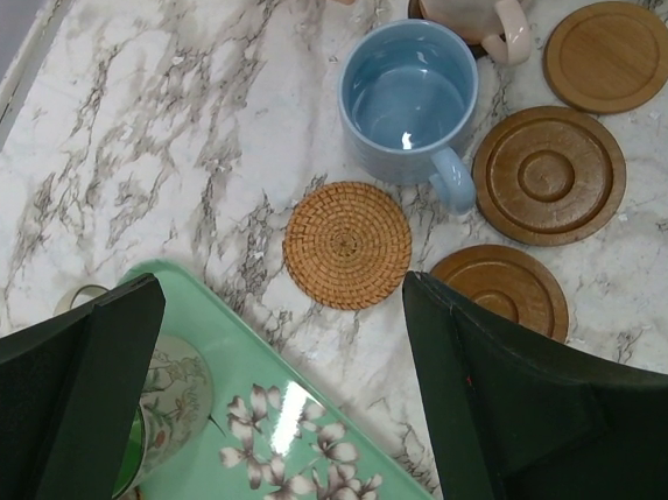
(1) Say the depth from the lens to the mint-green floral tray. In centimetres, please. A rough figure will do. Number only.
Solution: 38
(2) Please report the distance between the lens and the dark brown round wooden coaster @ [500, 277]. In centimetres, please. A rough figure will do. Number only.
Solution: 35
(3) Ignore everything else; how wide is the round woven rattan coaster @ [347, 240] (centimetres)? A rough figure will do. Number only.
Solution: 11
